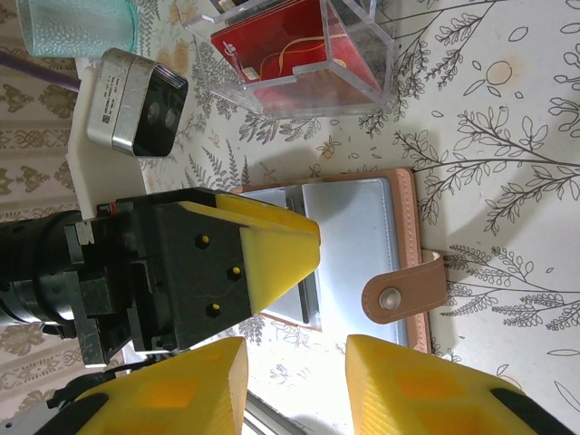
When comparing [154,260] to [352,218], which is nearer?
[154,260]

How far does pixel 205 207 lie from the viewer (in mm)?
155

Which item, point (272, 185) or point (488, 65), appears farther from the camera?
point (272, 185)

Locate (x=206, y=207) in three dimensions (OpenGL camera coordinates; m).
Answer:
(-0.038, 0.004, -0.156)

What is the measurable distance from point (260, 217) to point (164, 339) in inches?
3.16

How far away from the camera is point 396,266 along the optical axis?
17.7cm

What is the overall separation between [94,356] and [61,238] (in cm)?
6.2

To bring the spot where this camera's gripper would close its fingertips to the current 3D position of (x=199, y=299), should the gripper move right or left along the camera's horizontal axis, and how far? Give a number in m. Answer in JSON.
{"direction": "left", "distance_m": 0.038}

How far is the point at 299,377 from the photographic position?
0.900 feet

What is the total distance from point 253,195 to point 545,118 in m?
0.178

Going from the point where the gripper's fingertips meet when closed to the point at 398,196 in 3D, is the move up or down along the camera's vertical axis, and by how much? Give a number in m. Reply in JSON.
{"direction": "up", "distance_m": 0.046}

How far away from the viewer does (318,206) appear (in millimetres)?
209

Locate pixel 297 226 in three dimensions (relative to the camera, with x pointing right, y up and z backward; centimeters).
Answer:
(0.3, -0.5, -19.6)

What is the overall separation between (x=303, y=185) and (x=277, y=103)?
0.166 ft

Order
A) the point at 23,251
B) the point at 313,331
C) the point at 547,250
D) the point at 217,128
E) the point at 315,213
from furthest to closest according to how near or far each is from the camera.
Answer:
the point at 217,128
the point at 313,331
the point at 315,213
the point at 23,251
the point at 547,250

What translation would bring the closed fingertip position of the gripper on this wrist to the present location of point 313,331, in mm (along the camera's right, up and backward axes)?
(13, -45, -158)

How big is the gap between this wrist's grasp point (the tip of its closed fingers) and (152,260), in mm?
79

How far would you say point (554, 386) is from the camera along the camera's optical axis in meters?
0.142

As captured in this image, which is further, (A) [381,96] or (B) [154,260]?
(A) [381,96]

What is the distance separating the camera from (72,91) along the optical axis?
65.7cm

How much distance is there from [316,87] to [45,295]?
0.529ft

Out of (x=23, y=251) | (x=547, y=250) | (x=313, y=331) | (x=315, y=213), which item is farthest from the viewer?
(x=313, y=331)

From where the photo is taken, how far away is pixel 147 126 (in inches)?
6.30

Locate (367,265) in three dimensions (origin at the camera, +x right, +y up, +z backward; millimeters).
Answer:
(40, -26, -190)

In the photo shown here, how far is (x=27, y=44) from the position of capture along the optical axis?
0.342 m

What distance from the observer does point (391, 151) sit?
0.178 metres

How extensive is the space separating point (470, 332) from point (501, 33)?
127mm
